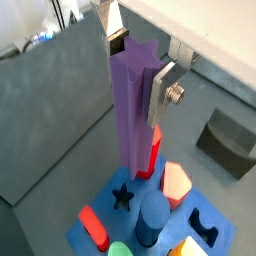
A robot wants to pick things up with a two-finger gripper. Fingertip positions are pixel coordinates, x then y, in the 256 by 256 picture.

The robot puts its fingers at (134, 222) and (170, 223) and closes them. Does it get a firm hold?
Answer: Yes

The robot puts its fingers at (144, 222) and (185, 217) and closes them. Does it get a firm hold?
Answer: No

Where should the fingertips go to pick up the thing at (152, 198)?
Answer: [[134, 202], [171, 231]]

